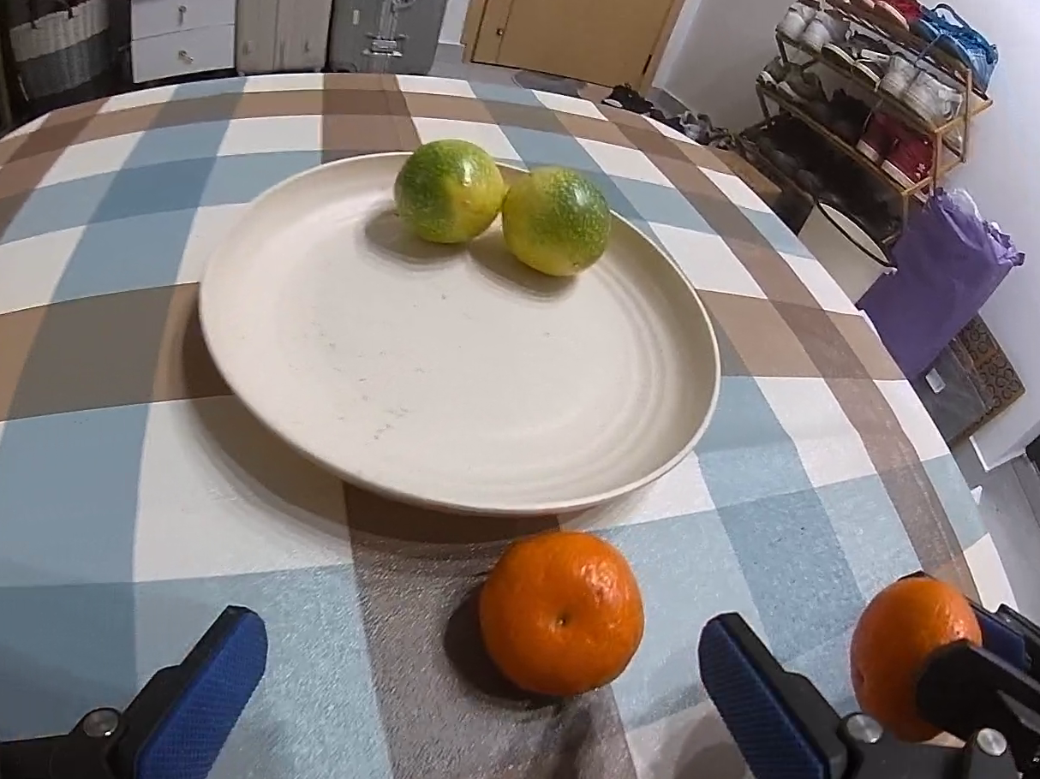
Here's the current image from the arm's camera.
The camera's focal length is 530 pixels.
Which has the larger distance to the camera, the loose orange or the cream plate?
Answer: the cream plate
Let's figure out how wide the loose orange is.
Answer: 4.1 centimeters
